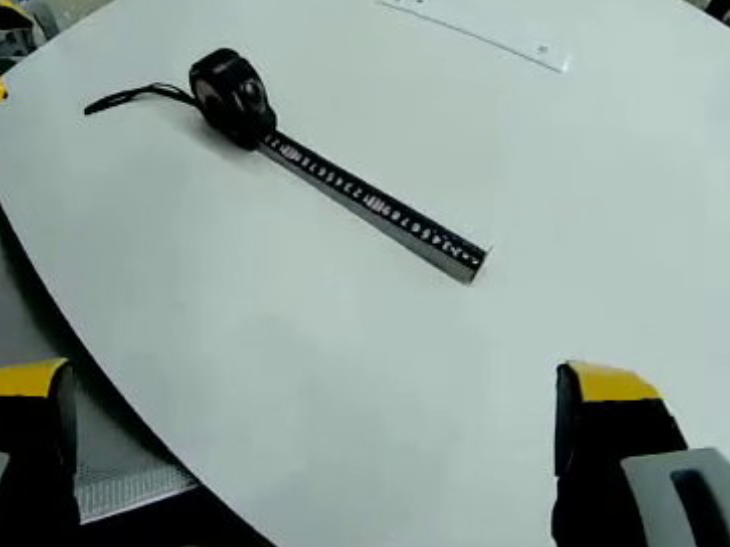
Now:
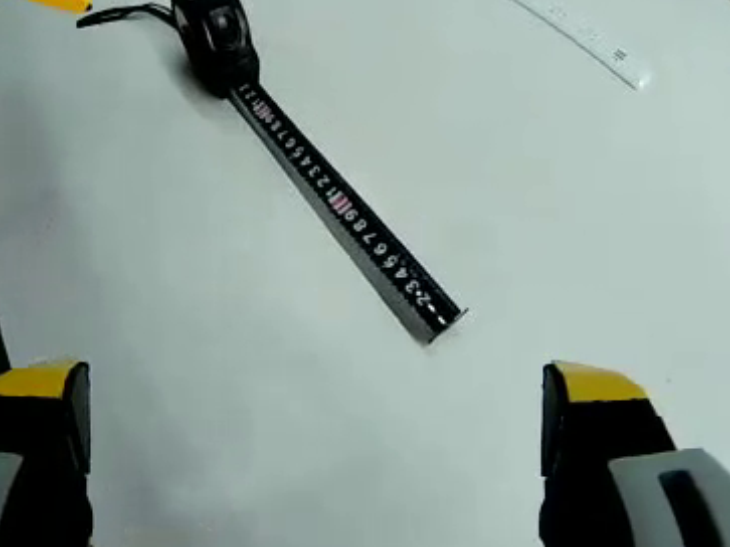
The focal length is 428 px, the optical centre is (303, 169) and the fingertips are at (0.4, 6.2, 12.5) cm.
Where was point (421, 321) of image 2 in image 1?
[462, 266]
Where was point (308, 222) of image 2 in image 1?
[353, 224]
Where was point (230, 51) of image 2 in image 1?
[254, 111]
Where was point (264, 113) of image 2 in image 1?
[292, 154]
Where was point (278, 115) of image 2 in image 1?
[305, 153]
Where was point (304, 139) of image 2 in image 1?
[333, 166]
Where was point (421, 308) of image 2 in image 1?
[458, 258]
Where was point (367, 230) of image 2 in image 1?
[401, 217]
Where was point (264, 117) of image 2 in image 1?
[293, 157]
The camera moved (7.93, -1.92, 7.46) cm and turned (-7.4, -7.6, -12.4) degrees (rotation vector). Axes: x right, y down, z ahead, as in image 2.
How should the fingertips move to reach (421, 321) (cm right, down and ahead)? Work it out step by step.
Match in image 1: (462, 266)
Lens distortion: small
With the camera's turn undone = (462, 266) rotated by (7.4, 7.6, 12.4) degrees = (505, 252)
Shift in x = 505 - 421 = 84 px
Pixels from centre = 505 - 303 = 202 px
Depth = (focal length · move right - pixels from centre · move ahead) / shift = (428 · 7.93 - 202 · 7.46) / 84 = (3394.04 - 1506.92) / 84 = 1887.12 / 84 = 22.5 cm
Right of the camera ≈ 6.6 cm
Down from the camera ≈ 8.6 cm
Offset = (right, down, depth) - fingertips = (6.6, 8.6, 22.5) - (0.4, 6.2, 12.5) = (6.2, 2.4, 10.0) cm
Would the fingertips close on that exact spot? no
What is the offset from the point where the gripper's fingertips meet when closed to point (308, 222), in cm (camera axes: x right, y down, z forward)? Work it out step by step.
Match in image 1: (353, 224)
Lens distortion: small
With the camera's turn undone = (353, 224) rotated by (7.4, 7.6, 12.4) degrees = (403, 185)
Shift in x = 403 - 308 = 95 px
Pixels from centre = 403 - 303 = 100 px
Depth = (focal length · move right - pixels from centre · move ahead) / shift = (428 · 7.93 - 100 · 7.46) / 95 = (3394.04 - 746) / 95 = 2648.04 / 95 = 27.9 cm
Right of the camera = (x - centre x) · depth / focal length = (308 - 303) · 27.9 / 428 = 0.3 cm
Down from the camera = (y - centre y) · depth / focal length = (222 - 169) · 27.9 / 428 = 3.5 cm
Offset = (right, down, depth) - fingertips = (0.3, 3.5, 27.9) - (0.4, 6.2, 12.5) = (-0.1, -2.7, 15.4) cm
Would the fingertips close on that exact spot? no
